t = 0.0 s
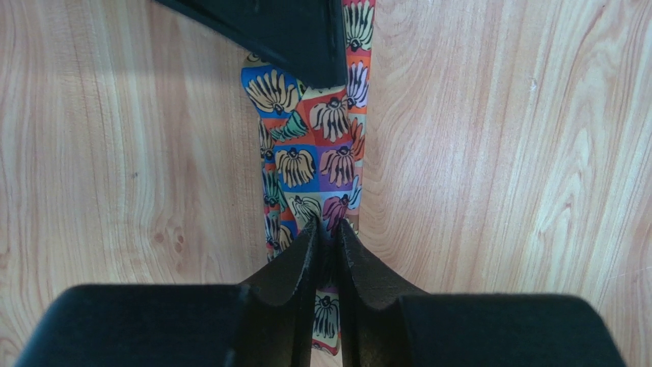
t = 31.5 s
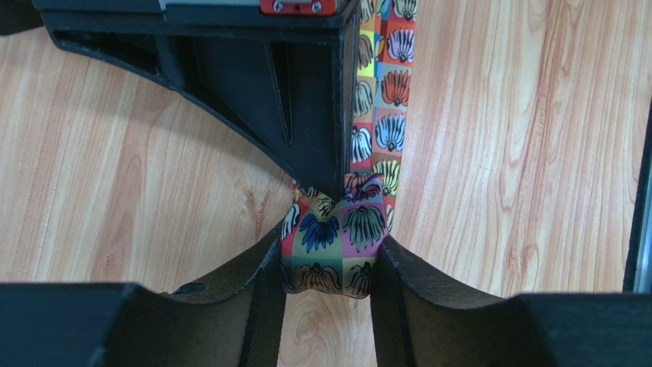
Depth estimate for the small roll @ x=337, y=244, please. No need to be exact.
about 12 cm
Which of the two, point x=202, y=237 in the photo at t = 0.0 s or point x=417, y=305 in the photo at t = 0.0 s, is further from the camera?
point x=202, y=237 in the photo at t = 0.0 s
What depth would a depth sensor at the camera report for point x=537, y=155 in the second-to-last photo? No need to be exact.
about 15 cm
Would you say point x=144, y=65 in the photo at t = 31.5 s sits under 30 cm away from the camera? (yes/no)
yes
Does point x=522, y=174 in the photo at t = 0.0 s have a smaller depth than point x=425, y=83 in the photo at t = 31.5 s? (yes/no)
yes
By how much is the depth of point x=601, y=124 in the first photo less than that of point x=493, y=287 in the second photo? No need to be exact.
3 cm
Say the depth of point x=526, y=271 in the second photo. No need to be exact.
about 18 cm
